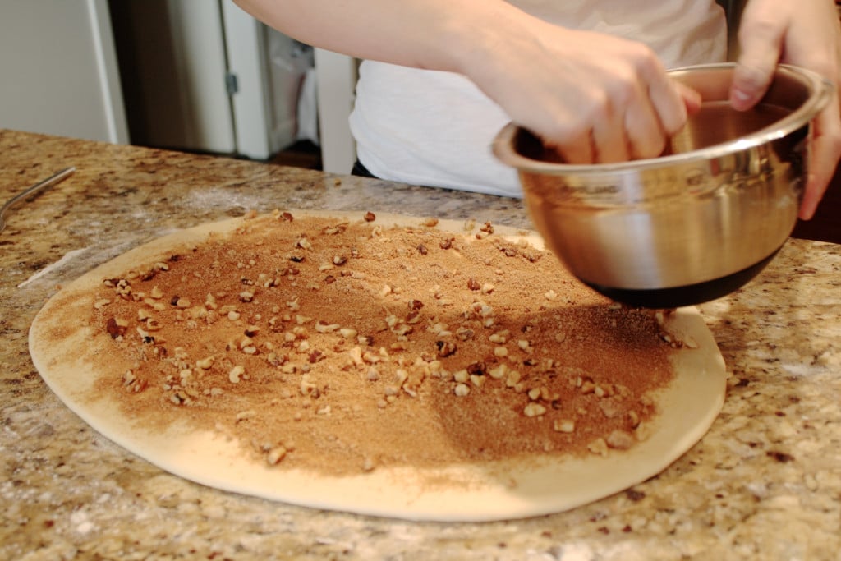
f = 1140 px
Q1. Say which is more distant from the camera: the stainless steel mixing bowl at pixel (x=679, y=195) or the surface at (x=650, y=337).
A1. the surface at (x=650, y=337)

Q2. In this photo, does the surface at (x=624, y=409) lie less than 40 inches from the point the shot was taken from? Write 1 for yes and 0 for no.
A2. 1

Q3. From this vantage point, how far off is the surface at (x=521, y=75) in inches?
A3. approx. 28.0 inches

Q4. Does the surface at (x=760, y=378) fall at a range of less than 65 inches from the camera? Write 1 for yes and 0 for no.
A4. 1

